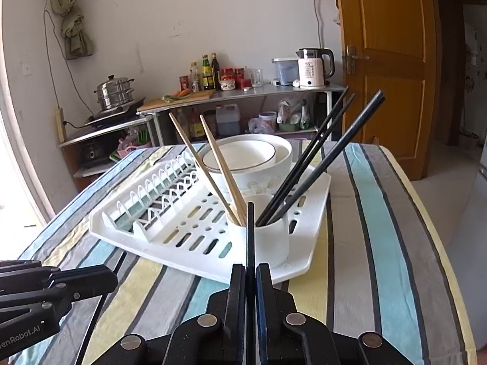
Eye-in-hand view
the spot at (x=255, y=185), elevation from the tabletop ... 0.056 m
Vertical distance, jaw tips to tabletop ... 0.123 m
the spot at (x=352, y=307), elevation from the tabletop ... 0.000 m
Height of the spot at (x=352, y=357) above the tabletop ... 0.151 m
